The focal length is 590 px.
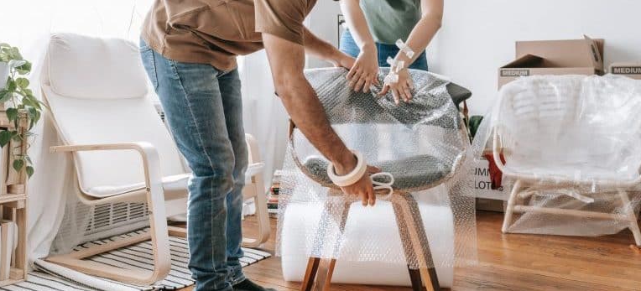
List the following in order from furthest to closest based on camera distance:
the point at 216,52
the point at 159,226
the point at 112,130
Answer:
the point at 112,130 > the point at 159,226 > the point at 216,52

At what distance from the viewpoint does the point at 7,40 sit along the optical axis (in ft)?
6.35

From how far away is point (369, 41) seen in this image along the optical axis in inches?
56.6

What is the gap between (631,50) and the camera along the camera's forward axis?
9.77 ft

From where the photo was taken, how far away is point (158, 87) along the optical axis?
1310mm

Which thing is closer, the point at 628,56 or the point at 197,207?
the point at 197,207

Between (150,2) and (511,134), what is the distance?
1.68 meters

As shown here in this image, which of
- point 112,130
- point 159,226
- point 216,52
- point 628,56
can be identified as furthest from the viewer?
point 628,56

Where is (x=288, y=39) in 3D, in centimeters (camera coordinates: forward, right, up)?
(97, -5, 17)

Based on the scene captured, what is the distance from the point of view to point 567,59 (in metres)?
2.80

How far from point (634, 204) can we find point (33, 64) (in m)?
2.32

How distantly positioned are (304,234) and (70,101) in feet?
3.43

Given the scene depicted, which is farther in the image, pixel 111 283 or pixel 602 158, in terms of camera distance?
pixel 602 158

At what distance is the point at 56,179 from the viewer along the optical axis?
2.12m

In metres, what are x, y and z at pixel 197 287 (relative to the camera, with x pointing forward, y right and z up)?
(1.33, -0.28, -0.32)

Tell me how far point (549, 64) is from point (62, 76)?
2.18m

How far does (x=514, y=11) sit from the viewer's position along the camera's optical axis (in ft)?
10.7

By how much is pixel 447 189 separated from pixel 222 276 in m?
0.55

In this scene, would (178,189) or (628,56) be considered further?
(628,56)

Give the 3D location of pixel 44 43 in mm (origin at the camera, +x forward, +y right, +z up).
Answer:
(1999, -941, 348)

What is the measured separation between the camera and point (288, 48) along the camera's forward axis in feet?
3.18

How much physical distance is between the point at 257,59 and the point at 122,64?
3.25 feet

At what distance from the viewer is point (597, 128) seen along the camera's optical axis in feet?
8.32
